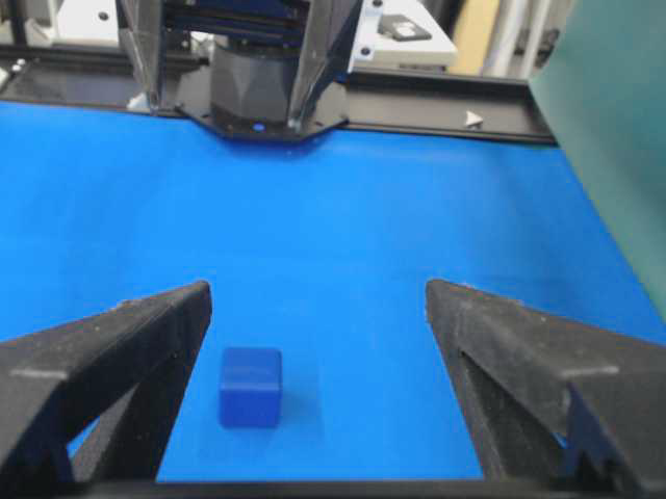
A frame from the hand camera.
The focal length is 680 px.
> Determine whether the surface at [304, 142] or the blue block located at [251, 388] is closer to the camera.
blue block located at [251, 388]
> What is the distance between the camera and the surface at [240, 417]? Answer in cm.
42.6
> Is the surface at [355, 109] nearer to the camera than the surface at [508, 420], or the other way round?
surface at [508, 420]
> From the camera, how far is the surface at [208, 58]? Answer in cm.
81.6
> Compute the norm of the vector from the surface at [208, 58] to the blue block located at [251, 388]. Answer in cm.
52.5
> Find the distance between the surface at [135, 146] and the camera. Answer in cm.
68.0
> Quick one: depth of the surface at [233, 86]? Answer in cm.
70.6
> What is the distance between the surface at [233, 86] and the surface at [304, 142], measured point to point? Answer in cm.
9.3
